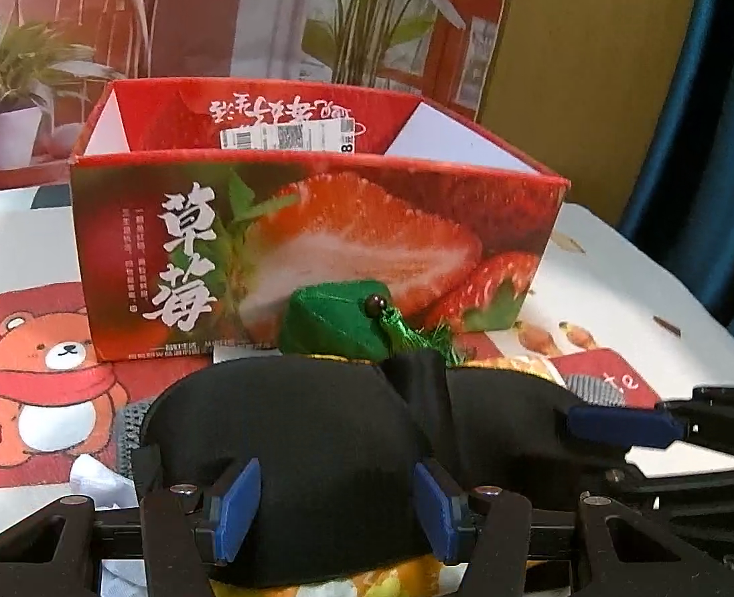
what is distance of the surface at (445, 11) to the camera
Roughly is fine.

25 inches

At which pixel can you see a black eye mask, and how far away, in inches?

(316, 467), 6 inches

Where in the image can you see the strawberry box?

(316, 246)

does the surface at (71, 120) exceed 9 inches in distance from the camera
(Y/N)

Y

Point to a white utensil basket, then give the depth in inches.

Not found

